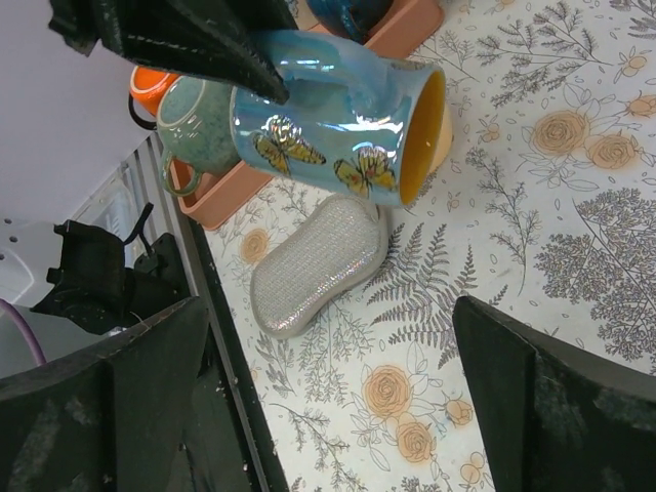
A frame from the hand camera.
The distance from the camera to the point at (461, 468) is 11.5 in.
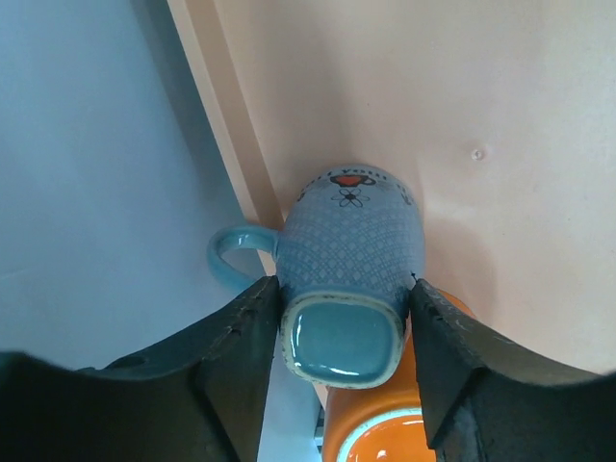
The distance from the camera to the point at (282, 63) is 7.4 in.
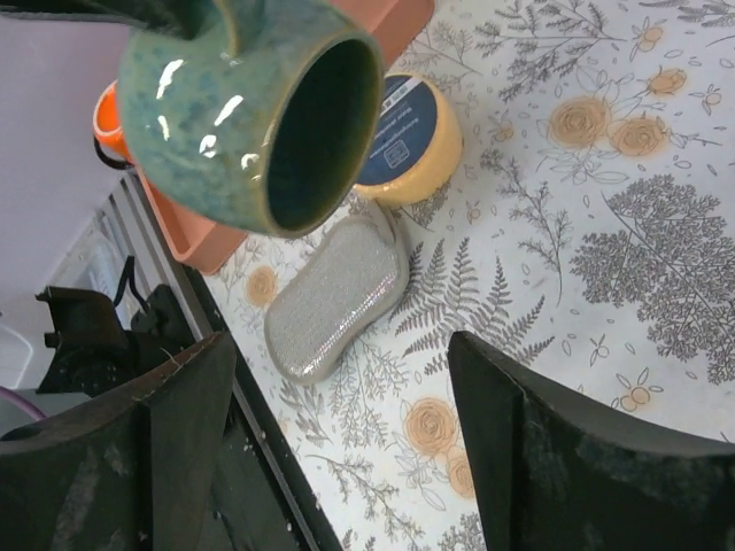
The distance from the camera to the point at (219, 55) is 6.6 in.
